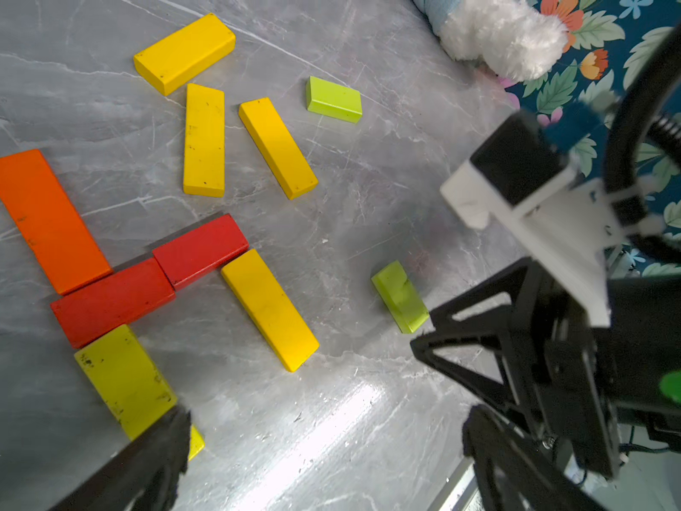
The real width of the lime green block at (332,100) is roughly 35 mm.
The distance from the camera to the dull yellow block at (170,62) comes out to 241 mm.
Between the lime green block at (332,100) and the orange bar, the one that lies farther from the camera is the lime green block.
